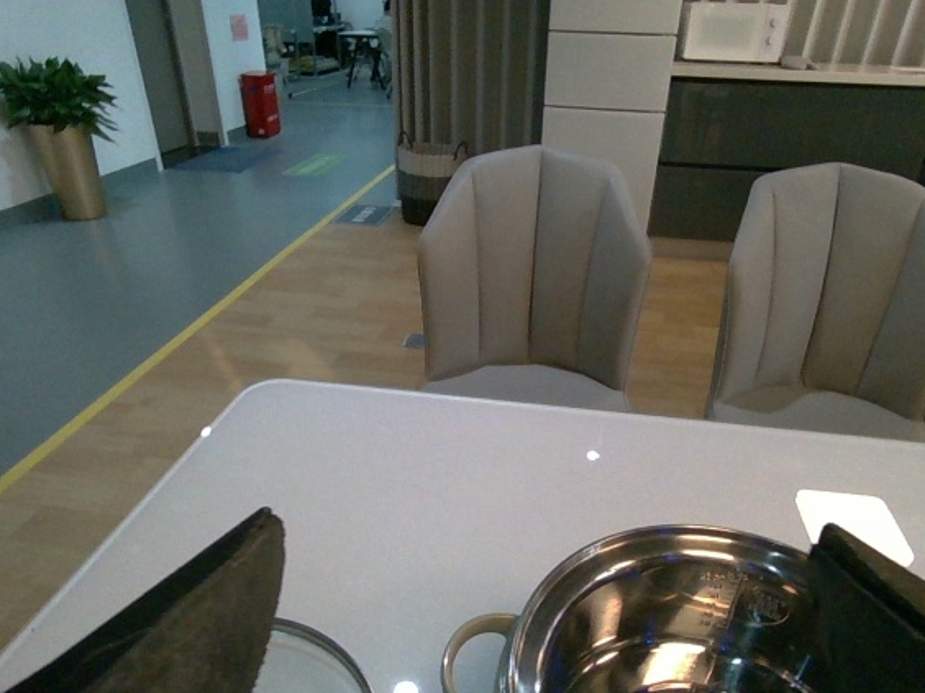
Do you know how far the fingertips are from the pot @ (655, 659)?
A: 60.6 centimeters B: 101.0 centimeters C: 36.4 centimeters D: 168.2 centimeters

C

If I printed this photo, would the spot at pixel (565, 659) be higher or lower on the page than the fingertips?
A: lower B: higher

A

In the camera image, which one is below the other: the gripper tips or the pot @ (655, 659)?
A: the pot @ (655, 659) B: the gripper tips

A

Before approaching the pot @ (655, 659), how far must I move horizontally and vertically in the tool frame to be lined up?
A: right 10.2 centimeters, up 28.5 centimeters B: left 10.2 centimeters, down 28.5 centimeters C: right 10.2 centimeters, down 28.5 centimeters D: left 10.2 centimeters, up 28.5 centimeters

C

